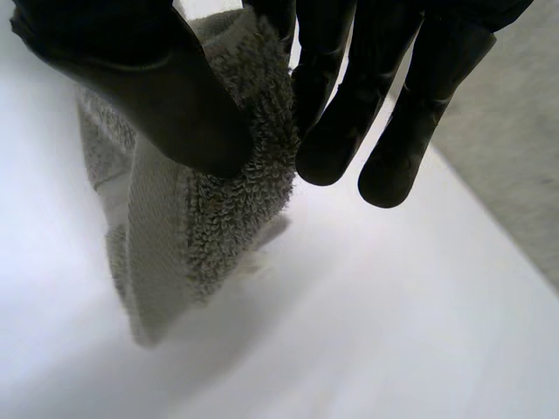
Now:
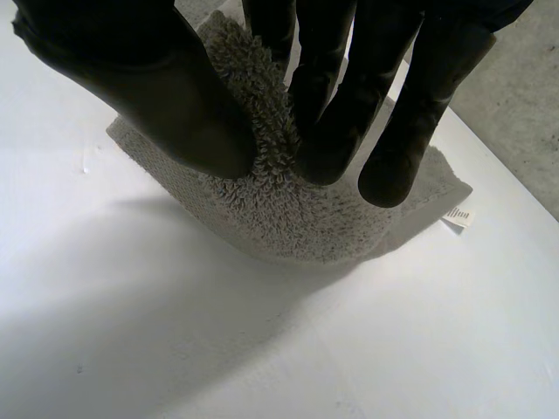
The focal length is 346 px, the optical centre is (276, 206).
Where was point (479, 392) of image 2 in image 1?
[338, 293]
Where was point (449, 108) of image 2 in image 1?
hidden
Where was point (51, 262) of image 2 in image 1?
[72, 239]
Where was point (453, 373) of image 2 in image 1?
[322, 283]
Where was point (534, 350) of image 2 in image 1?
[389, 267]
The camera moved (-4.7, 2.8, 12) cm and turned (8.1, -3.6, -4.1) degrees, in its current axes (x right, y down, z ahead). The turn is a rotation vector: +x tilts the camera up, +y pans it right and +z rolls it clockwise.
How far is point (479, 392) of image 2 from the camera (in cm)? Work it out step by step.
In image 1: (338, 293)
Lens distortion: small
With the camera's turn undone = (338, 293) rotated by (-8.1, 3.6, 4.1) degrees = (356, 354)
Disparity in x = 356 - 479 = -123 px
Pixels from centre = 356 - 276 = 80 px
Depth = (focal length * move right - pixels from centre * move ahead) / disparity = (346 * (-4.7) - 80 * 12) / (-123) = (-1626.2 - 960) / (-123) = -2586.2 / (-123) = 21.0 cm
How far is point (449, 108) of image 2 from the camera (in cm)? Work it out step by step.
In image 1: hidden, so can't triangulate
Depth by eye ≈ 60.9 cm
